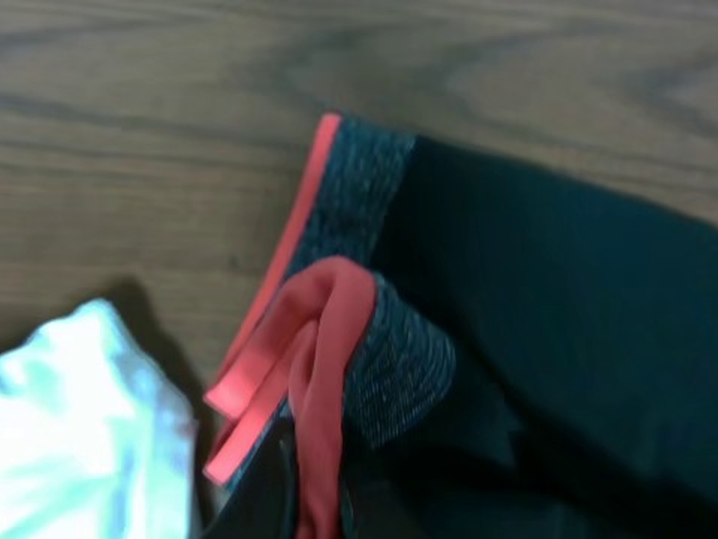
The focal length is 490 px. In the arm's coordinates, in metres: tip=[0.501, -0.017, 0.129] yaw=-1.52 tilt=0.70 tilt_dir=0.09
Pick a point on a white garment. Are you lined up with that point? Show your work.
White garment: at (38, 449)
Going straight down, the gripper lands at: (323, 412)
Gap right in the image: about -0.111 m
Gap up in the image: about -0.013 m
Image right, in the arm's axes = (cos(yaw), sin(yaw)) = (cos(-1.52), sin(-1.52)) = (0.051, -0.999)
Image up, in the arm's axes = (-sin(yaw), cos(yaw)) = (0.999, 0.051)
Move = gap right * image right + gap up * image up = -0.111 * (0.051, -0.999) + (-0.013) * (0.999, 0.051) = (-0.019, 0.110) m
Target = tip + move = (0.501, -0.017) + (-0.019, 0.110) = (0.482, 0.093) m
Length of the move = sqrt((-0.019)^2 + 0.110^2) = 0.112 m
Lined up (within 0.02 m)? 0.112 >= 0.02, so no
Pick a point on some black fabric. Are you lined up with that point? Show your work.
Black fabric: at (614, 309)
Going straight down, the gripper lands at: (323, 412)
Gap right in the image: about 0.137 m
Gap up in the image: about 0.048 m
Image right, in the arm's axes = (cos(yaw), sin(yaw)) = (cos(-1.52), sin(-1.52)) = (0.051, -0.999)
Image up, in the arm's axes = (-sin(yaw), cos(yaw)) = (0.999, 0.051)
Move = gap right * image right + gap up * image up = 0.137 * (0.051, -0.999) + 0.048 * (0.999, 0.051) = (0.055, -0.134) m
Target = tip + move = (0.501, -0.017) + (0.055, -0.134) = (0.556, -0.151) m
Length of the move = sqrt(0.055^2 + (-0.134)^2) = 0.145 m
Lined up (within 0.02 m)? 0.145 >= 0.02, so no
